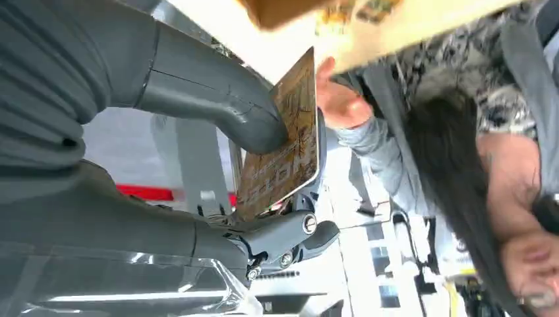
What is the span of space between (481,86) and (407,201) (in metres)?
0.31

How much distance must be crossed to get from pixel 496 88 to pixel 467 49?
11.4 cm

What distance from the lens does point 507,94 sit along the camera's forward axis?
61.1 cm

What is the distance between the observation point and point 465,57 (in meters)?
0.67

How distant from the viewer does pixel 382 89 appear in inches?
27.34

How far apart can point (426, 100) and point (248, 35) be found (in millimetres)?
467

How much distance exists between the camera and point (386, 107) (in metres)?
0.69

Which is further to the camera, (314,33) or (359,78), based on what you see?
(359,78)

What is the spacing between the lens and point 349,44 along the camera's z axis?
0.51 meters

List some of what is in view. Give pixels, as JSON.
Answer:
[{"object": "card", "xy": [294, 148]}]

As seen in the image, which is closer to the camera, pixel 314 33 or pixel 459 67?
pixel 314 33

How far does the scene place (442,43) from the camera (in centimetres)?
67.0

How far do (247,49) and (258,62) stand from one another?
46 millimetres

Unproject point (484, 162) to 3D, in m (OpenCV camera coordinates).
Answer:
(0.448, 0.005, 0.618)

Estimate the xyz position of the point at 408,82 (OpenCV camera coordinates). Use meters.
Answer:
(0.319, -0.195, 0.706)

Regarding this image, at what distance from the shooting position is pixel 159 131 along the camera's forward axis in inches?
44.96

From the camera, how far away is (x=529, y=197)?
58.1 centimetres
